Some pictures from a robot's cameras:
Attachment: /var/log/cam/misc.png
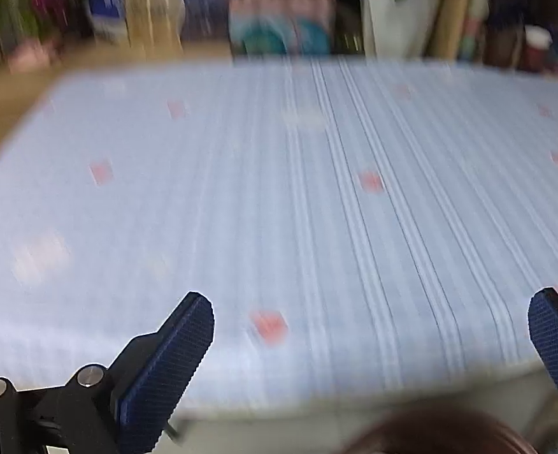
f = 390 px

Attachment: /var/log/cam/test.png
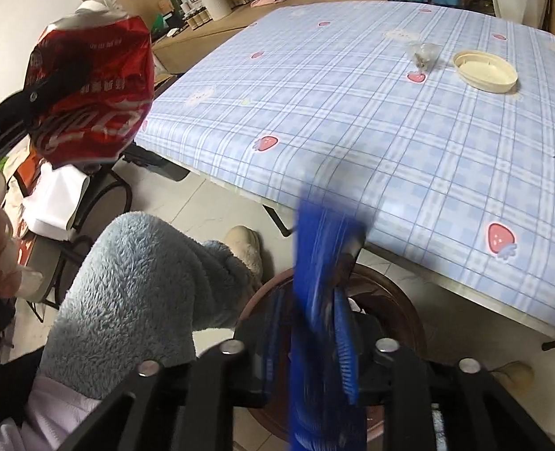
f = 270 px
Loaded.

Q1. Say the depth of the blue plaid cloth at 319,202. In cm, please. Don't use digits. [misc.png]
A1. forty centimetres

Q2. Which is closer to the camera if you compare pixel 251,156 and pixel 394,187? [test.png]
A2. pixel 394,187

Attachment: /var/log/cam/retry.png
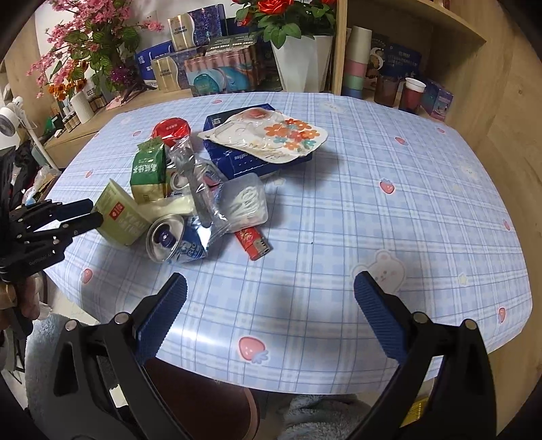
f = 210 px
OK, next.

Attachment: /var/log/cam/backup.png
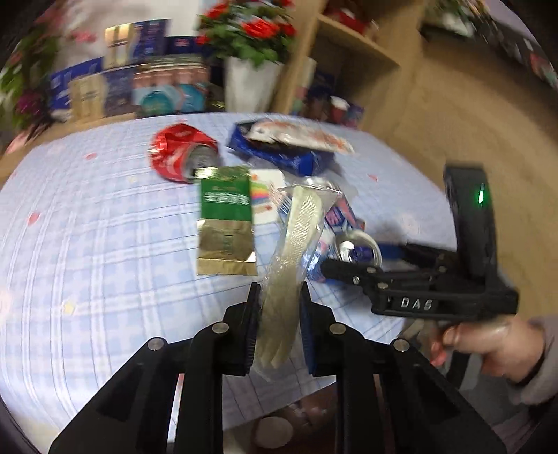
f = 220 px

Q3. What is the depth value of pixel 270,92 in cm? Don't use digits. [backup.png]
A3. fifty-five centimetres

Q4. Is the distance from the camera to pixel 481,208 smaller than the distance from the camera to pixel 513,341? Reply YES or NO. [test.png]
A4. YES

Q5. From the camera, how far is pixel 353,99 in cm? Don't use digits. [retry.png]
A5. forty-five centimetres

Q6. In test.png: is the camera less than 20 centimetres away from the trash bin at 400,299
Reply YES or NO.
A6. NO

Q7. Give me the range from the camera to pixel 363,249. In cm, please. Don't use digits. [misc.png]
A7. thirty-five centimetres

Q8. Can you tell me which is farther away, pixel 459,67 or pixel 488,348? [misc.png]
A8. pixel 459,67

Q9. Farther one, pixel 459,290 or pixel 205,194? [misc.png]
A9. pixel 205,194

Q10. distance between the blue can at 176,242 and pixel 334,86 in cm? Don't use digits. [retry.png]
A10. fifty-two centimetres

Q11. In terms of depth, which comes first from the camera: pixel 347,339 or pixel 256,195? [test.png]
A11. pixel 347,339

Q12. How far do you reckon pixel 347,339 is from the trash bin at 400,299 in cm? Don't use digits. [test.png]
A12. twenty-seven centimetres

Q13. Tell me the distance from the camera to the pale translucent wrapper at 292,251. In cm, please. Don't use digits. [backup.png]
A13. twelve centimetres

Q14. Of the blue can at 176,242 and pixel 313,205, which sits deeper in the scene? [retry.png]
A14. pixel 313,205

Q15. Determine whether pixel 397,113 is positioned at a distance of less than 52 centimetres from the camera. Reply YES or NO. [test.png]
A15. YES

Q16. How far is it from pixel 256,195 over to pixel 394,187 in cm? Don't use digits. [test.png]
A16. fifteen centimetres

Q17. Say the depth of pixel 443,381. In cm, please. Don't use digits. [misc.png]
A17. twenty-seven centimetres

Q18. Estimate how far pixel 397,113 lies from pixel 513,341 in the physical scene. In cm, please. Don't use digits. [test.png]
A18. sixty-one centimetres

